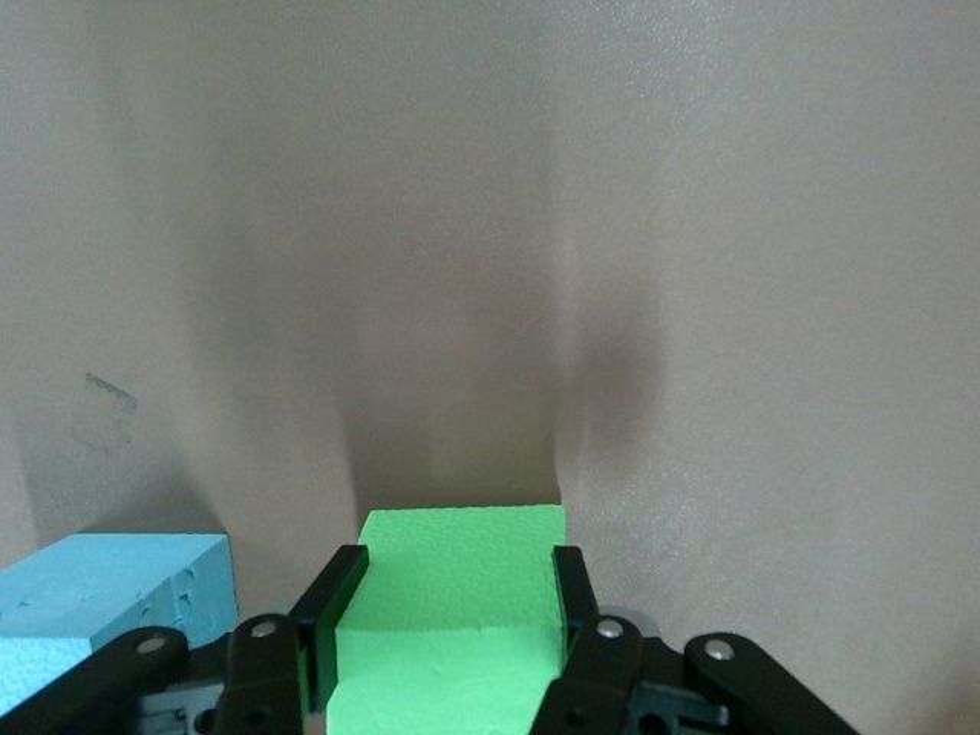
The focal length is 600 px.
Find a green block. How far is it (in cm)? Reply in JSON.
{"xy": [450, 623], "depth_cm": 12.9}
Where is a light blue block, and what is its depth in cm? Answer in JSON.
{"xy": [89, 588], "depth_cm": 17.0}
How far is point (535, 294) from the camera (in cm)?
17.6
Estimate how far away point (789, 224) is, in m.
0.165
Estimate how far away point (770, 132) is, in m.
0.162
